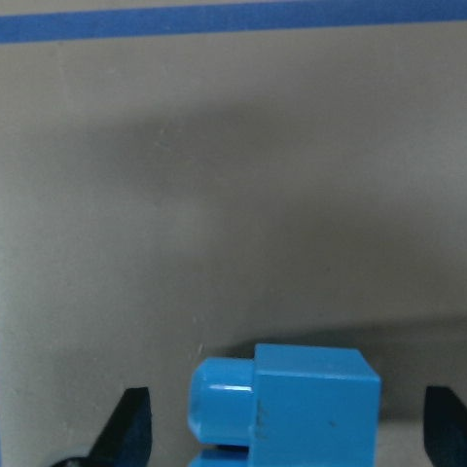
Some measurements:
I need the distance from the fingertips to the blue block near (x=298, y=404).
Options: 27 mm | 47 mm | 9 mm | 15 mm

27 mm

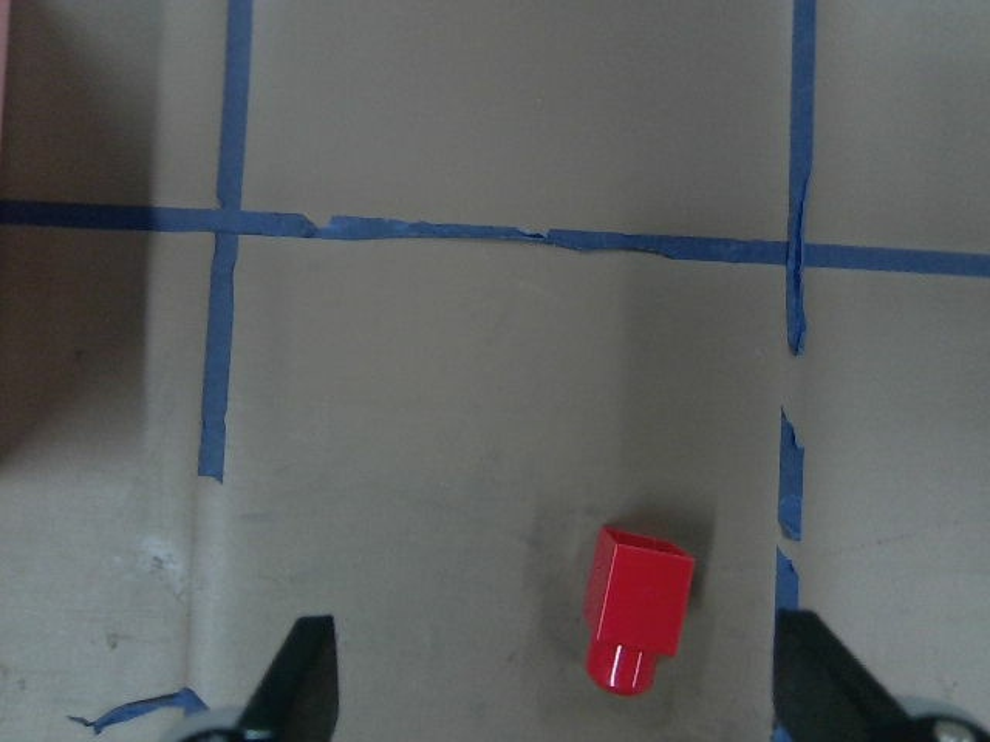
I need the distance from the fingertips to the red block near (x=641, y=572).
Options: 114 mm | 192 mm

114 mm

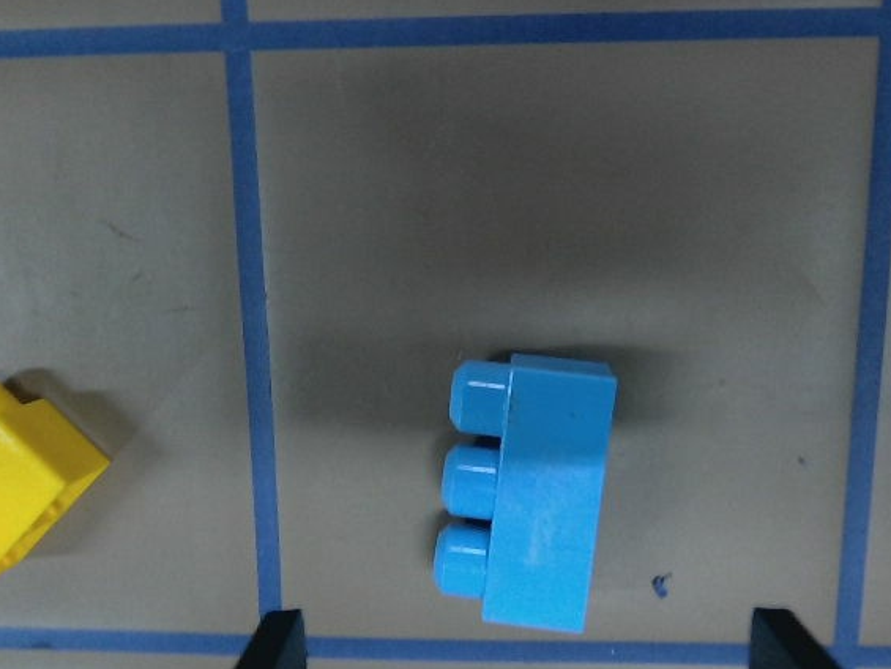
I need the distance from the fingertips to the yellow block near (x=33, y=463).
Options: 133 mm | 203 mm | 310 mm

203 mm

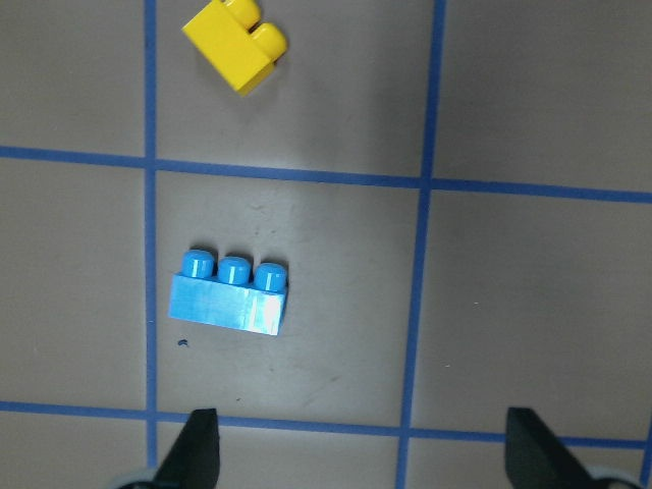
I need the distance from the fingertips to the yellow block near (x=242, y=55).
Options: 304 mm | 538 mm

304 mm

